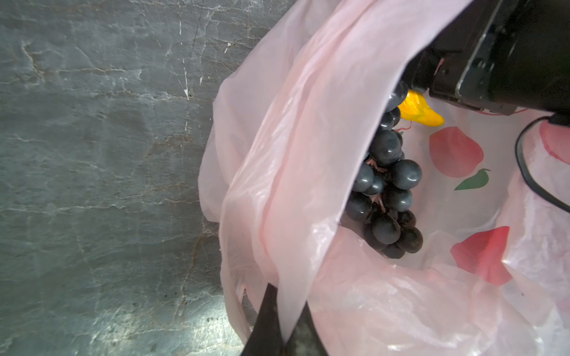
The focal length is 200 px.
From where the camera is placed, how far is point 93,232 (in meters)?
0.103

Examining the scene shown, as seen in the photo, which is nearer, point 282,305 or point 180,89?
point 282,305

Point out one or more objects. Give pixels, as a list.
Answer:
- yellow banana (419,111)

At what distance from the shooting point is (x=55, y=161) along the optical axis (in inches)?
3.96

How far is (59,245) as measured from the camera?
9.8 cm

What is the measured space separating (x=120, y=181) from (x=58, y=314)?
2.45 inches

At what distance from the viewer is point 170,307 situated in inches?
4.37

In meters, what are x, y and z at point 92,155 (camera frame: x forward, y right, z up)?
(0.106, -0.103, 0.008)

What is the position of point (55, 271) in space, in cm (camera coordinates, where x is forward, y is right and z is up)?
(9.6, -11.1, -4.5)

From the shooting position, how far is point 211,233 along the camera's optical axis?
0.405 ft

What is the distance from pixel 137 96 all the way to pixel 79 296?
102mm

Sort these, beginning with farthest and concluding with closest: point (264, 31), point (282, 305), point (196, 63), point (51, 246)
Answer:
point (264, 31), point (196, 63), point (51, 246), point (282, 305)

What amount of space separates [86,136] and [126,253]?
0.062m

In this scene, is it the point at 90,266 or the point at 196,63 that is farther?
the point at 196,63

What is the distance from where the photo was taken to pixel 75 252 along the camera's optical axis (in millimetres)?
99

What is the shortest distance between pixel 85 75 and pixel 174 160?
62 mm

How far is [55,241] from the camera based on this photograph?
0.097 metres

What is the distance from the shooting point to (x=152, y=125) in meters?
0.119
